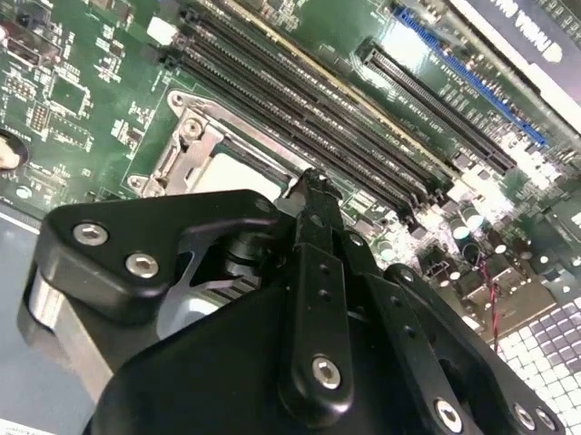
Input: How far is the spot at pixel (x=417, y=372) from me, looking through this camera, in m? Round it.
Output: Close to 0.07 m.
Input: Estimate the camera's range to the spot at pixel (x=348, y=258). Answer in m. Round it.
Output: Roughly 0.11 m from the viewpoint.
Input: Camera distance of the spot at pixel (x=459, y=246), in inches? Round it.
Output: I'd estimate 8 in.
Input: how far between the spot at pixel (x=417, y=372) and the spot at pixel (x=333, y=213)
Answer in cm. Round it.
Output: ~7 cm
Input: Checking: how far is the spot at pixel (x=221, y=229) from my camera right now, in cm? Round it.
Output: About 10 cm.
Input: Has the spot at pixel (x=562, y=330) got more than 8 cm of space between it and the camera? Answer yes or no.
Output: Yes.
